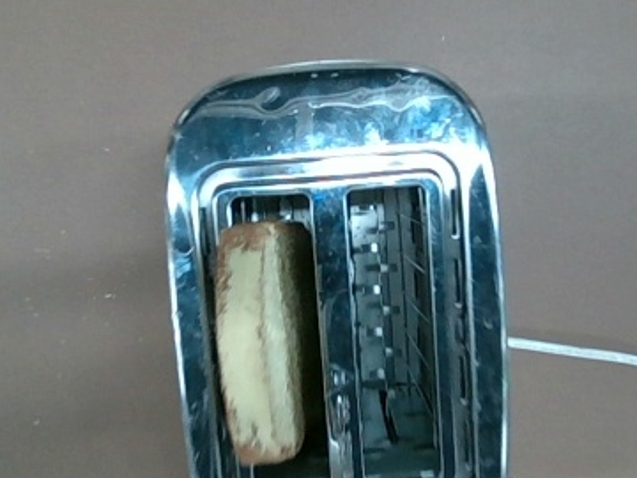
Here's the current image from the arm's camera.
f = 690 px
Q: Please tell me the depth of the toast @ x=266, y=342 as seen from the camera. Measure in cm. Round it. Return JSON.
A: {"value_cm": 28}
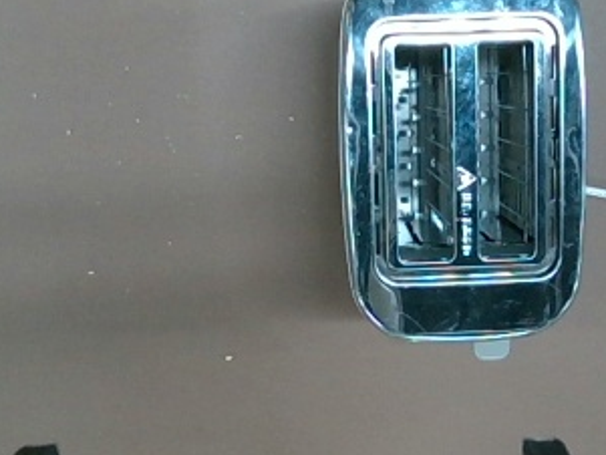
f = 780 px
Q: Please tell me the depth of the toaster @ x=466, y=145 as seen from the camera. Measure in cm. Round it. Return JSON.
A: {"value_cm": 49}
